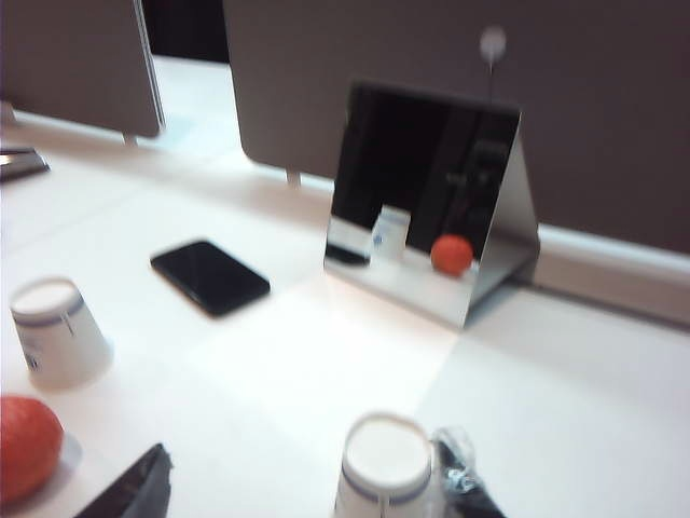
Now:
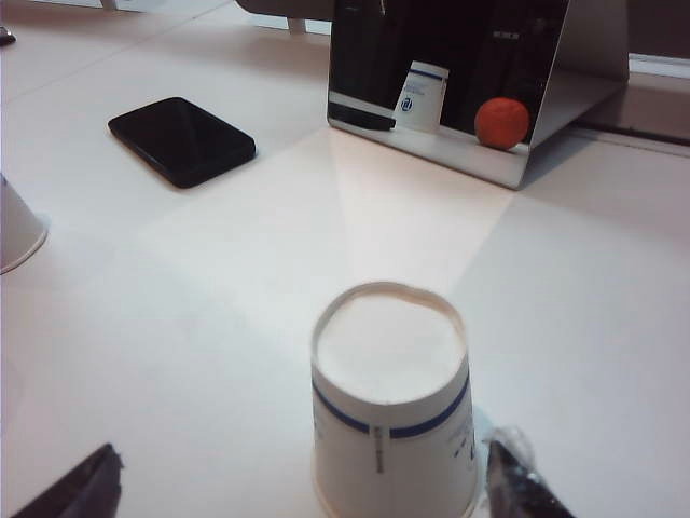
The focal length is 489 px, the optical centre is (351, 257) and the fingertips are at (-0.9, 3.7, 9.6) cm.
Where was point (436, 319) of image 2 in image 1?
[413, 437]
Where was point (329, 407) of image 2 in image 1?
[352, 485]
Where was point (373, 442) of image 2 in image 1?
[379, 506]
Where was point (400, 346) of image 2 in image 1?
[394, 452]
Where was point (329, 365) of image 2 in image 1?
[354, 461]
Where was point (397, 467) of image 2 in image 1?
out of view
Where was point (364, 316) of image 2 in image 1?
[374, 433]
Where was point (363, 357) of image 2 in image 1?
[373, 457]
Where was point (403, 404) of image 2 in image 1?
[397, 484]
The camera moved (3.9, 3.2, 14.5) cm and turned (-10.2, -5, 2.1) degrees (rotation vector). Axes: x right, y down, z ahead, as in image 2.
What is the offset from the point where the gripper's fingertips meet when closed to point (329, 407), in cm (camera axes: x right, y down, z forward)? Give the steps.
Same point in image 1: (352, 485)
Lens distortion: small
Without the rotation = (352, 485) rotated by (10.2, 5, -2.1) degrees = (400, 386)
Shift in x = 400 - 329 = 71 px
Pixels from centre = 400 - 351 = 49 px
Depth = (focal length × move right - pixels from centre × move ahead) / shift = (489 × 3.9 - 49 × 14.5) / 71 = (1907.1 - 710.5) / 71 = 1196.6 / 71 = 16.9 cm
Right of the camera = (x - centre x) × depth / focal length = (329 - 351) × 16.9 / 489 = -0.8 cm
Down from the camera = (y - centre y) × depth / focal length = (407 - 257) × 16.9 / 489 = 5.2 cm
From the fingertips = (right, down, depth) - fingertips = (-0.8, 5.2, 16.9) - (-0.9, 3.7, 9.6) = (0.1, 1.5, 7.3) cm
Between the fingers? no
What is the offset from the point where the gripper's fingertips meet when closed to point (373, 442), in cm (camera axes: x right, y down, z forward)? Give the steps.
Same point in image 1: (379, 506)
Lens distortion: small
Without the rotation = (379, 506) rotated by (10.2, 5, -2.1) degrees = (426, 404)
Shift in x = 426 - 373 = 53 px
Pixels from centre = 426 - 351 = 75 px
Depth = (focal length × move right - pixels from centre × move ahead) / shift = (489 × 3.9 - 75 × 14.5) / 53 = (1907.1 - 1087.5) / 53 = 819.6 / 53 = 15.5 cm
Right of the camera = (x - centre x) × depth / focal length = (373 - 351) × 15.5 / 489 = 0.7 cm
Down from the camera = (y - centre y) × depth / focal length = (442 - 257) × 15.5 / 489 = 5.9 cm
From the fingertips = (right, down, depth) - fingertips = (0.7, 5.9, 15.5) - (-0.9, 3.7, 9.6) = (1.6, 2.2, 5.9) cm
Between the fingers? no
